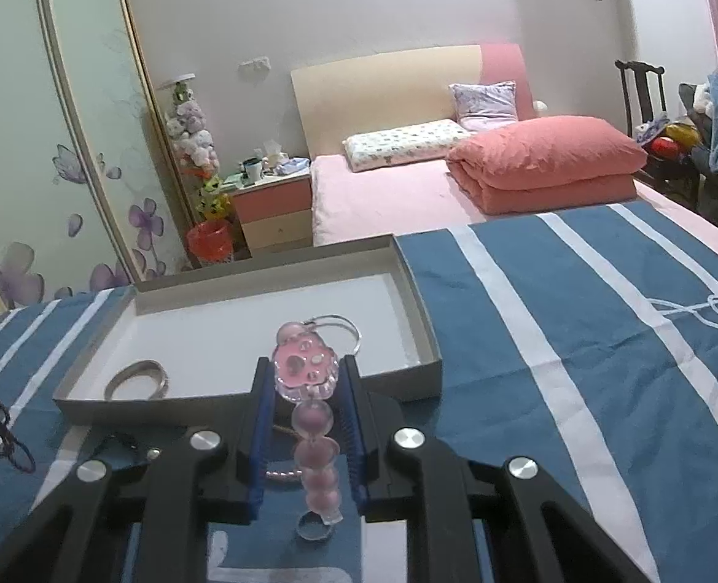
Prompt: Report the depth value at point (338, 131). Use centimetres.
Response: 210 centimeters

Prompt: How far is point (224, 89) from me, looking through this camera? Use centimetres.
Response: 196 centimeters

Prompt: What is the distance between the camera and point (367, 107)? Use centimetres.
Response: 205 centimeters

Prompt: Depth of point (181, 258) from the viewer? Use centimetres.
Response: 215 centimeters

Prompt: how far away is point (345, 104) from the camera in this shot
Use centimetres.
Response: 203 centimeters

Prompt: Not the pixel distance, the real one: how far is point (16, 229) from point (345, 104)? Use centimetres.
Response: 183 centimeters

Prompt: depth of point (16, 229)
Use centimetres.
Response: 87 centimeters

